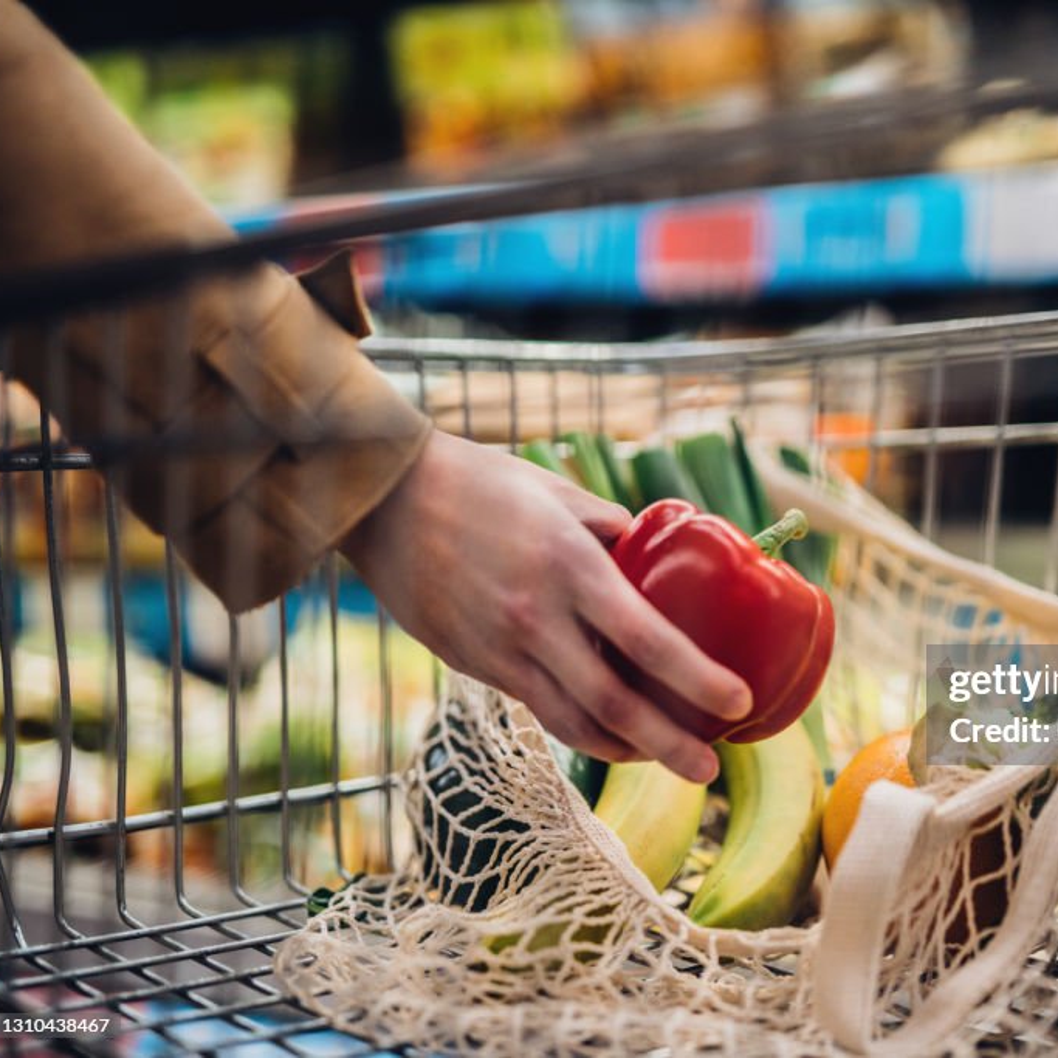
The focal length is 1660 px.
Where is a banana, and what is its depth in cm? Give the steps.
Position in the image: (766, 834)
Endpoints: (742, 928), (792, 725)
Apparent size = √((792 − 742)² + (928 − 725)²) = 209 px
Actual size ≈ 7.8 cm
Distance from the camera = focal length × actual size ÷ apparent size = 1660 × 7.8 ÷ 209 = 62.0 cm
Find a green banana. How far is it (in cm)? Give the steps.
Position in the image: (645, 838)
Endpoints: (533, 953), (683, 779)
Apparent size = √((683 − 533)² + (953 − 779)²) = 230 px
Actual size ≈ 8.6 cm
Distance from the camera = focal length × actual size ÷ apparent size = 1660 × 8.6 ÷ 230 = 62.1 cm
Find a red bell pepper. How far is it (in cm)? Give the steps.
Position in the image: (728, 611)
Endpoints: (659, 504), (798, 716)
Apparent size = √((798 − 659)² + (716 − 504)²) = 254 px
Actual size ≈ 8.7 cm
Distance from the camera = focal length × actual size ÷ apparent size = 1660 × 8.7 ÷ 254 = 56.9 cm
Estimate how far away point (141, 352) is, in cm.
47.3
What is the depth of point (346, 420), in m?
0.481
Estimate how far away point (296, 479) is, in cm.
47.6
